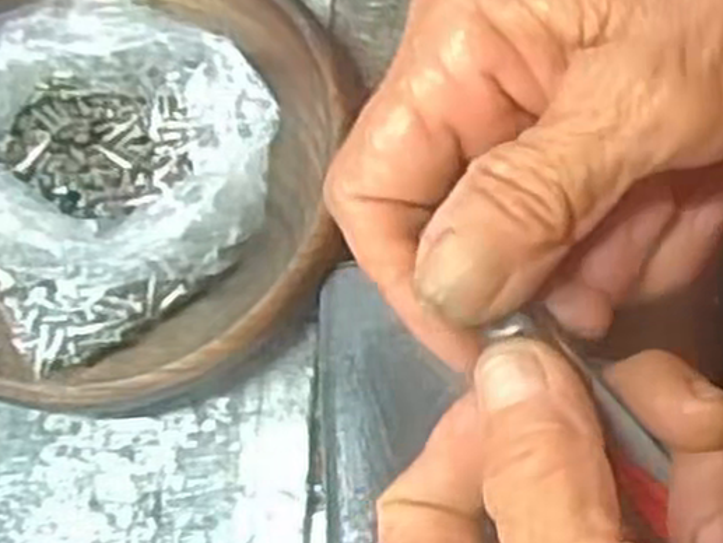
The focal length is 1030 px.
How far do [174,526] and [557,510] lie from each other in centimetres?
12.6

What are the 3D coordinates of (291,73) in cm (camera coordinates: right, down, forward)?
(-1.4, -4.8, 26.8)

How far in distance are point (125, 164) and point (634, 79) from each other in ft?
0.473

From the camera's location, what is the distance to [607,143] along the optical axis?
0.569 ft

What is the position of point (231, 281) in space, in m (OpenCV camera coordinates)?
(-0.028, 0.003, 0.260)

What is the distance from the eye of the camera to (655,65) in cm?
16.7

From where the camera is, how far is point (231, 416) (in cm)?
25.8

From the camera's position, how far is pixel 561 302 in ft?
0.642

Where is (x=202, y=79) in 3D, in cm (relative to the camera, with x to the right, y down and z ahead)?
(-3.5, -4.5, 26.9)

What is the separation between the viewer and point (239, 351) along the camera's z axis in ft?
0.806

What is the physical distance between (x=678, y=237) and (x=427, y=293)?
0.054 metres

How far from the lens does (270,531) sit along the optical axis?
9.70 inches

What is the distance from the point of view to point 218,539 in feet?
0.822

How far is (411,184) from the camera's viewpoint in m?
0.193

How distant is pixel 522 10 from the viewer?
0.182 m

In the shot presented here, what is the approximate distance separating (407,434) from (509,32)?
0.096 m
